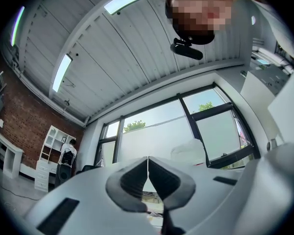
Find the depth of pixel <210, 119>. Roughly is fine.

about 1.0 metres

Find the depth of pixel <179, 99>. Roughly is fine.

about 1.5 metres

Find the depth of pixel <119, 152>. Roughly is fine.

about 1.6 metres

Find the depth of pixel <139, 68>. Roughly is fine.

about 1.4 metres

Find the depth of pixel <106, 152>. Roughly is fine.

about 1.8 metres

